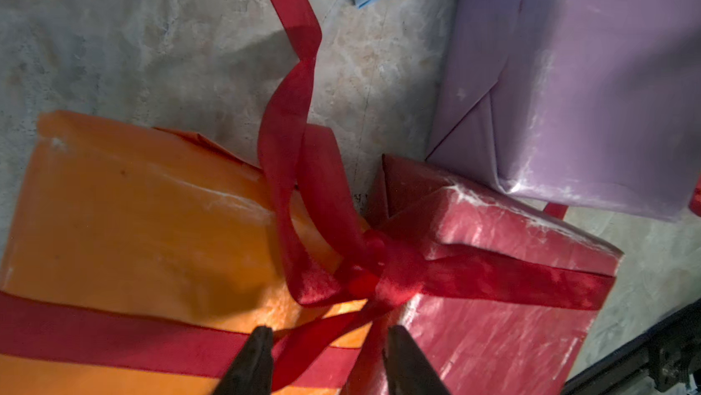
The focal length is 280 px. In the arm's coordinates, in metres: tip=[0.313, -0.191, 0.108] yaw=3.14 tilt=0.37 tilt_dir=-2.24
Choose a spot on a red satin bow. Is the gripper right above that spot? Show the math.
Red satin bow: at (385, 271)
Spot straight below the gripper: (318, 302)
Offset right in the image ≈ 0.021 m
Offset up in the image ≈ 0.018 m
Image right, in the arm's axes = (cos(yaw), sin(yaw)) = (cos(3.14), sin(3.14)) = (-1.000, 0.002)
Image up, in the arm's axes = (-sin(yaw), cos(yaw)) = (-0.002, -1.000)
Move = offset right · image right + offset up · image up = 0.021 · (-1.000, 0.002) + 0.018 · (-0.002, -1.000) = (-0.021, -0.018) m
Target = tip + move = (0.313, -0.191) + (-0.021, -0.018) = (0.292, -0.209) m
Length of the move = √((-0.021)² + (-0.018)²) = 0.028 m
Lined up (within 0.02 m)? 0.028 ≥ 0.02, so no
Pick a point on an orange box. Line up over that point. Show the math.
Orange box: at (143, 229)
Spot straight below the gripper: (318, 302)
Offset right in the image ≈ -0.060 m
Offset up in the image ≈ 0.033 m
Image right, in the arm's axes = (cos(yaw), sin(yaw)) = (cos(3.14), sin(3.14)) = (-1.000, 0.002)
Image up, in the arm's axes = (-sin(yaw), cos(yaw)) = (-0.002, -1.000)
Move = offset right · image right + offset up · image up = -0.060 · (-1.000, 0.002) + 0.033 · (-0.002, -1.000) = (0.060, -0.033) m
Target = tip + move = (0.313, -0.191) + (0.060, -0.033) = (0.373, -0.224) m
Length of the move = √(0.060² + (-0.033)²) = 0.068 m
Lined up before moving (within 0.02 m)? 0.068 ≥ 0.02, so no
